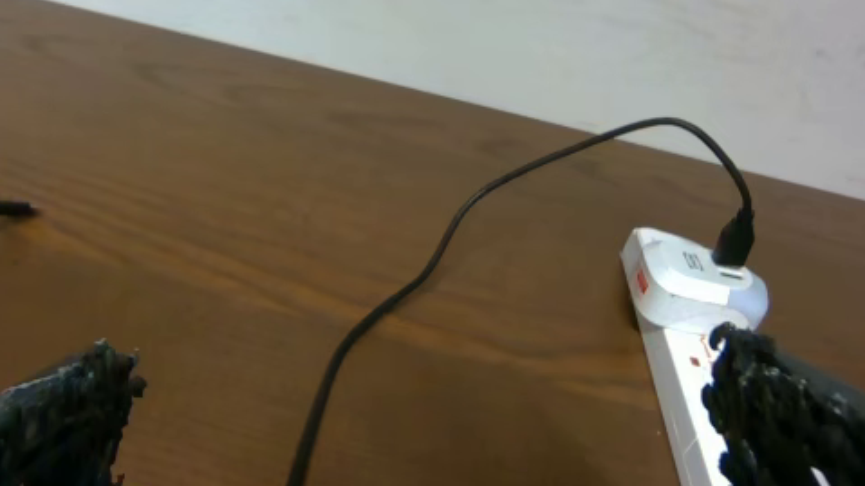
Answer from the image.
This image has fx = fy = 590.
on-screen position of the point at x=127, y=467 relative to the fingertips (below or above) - below
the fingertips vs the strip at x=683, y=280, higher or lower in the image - lower
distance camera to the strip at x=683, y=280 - 32 centimeters
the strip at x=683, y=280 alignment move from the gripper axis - right 15 centimeters, down 11 centimeters
